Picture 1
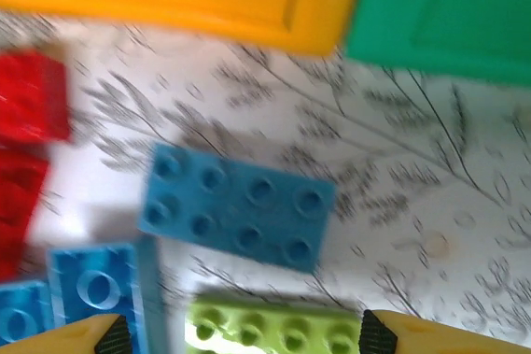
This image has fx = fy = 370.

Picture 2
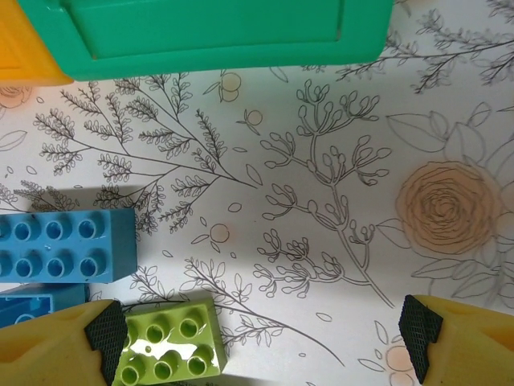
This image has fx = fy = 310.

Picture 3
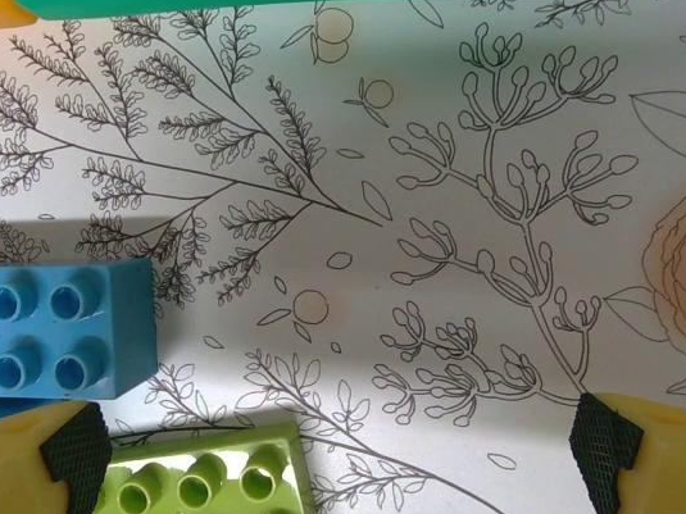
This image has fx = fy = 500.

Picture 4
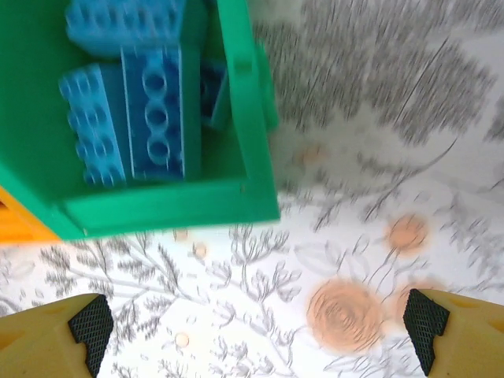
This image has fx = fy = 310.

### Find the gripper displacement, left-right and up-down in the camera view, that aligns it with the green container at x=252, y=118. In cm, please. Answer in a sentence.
I'd say 0.2 centimeters left and 4.7 centimeters up.

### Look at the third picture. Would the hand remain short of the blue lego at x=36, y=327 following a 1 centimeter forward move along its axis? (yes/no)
Yes.

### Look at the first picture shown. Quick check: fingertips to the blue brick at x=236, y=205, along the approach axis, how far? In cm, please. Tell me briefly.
Something like 3.8 centimeters.

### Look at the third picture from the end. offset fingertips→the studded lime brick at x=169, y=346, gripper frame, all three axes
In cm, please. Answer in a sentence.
That's 4.1 centimeters left, 4.8 centimeters down and 2.7 centimeters forward.

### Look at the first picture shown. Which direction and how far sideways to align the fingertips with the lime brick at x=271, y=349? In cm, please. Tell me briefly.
1.0 centimeters right.

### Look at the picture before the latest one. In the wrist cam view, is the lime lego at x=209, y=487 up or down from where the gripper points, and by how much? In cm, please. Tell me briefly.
Target offset 3.2 centimeters down.

